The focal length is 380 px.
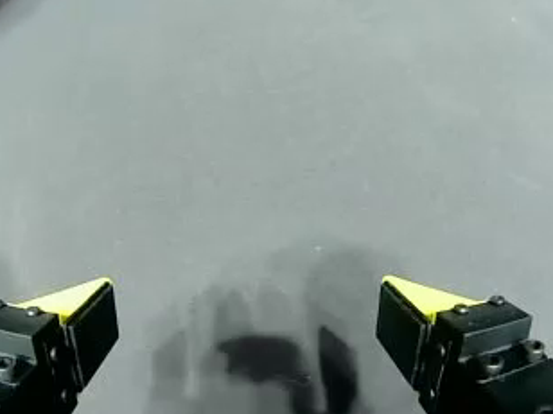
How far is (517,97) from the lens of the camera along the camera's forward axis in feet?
0.91

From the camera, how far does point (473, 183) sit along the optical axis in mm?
256

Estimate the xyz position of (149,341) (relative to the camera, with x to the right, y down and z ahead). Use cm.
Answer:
(-8.1, 9.1, 23.1)

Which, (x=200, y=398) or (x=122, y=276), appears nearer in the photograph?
(x=200, y=398)

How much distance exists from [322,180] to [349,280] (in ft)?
0.24

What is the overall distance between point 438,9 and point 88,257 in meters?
0.38

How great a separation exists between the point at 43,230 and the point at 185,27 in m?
0.22

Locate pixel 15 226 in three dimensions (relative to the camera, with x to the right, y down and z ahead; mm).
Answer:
(-213, 24, 261)

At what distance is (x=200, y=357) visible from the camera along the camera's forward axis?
0.746 feet

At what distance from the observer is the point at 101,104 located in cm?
29.7

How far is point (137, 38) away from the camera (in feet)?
1.05

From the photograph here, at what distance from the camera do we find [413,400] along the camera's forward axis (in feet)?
0.69

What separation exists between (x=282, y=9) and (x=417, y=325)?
31.7 cm

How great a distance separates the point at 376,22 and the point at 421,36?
1.74 inches

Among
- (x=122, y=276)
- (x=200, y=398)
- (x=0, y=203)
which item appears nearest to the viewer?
(x=200, y=398)

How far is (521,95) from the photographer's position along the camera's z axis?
0.28 meters

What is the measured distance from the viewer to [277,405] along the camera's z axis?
0.706 feet

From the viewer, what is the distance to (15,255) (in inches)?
9.97

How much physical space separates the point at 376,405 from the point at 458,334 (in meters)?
0.17

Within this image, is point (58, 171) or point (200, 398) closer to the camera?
point (200, 398)

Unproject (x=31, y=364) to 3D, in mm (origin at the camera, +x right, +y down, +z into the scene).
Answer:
(-51, 37, 65)

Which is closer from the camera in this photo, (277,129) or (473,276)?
(473,276)

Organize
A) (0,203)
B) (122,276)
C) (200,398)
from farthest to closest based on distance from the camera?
(0,203) > (122,276) > (200,398)
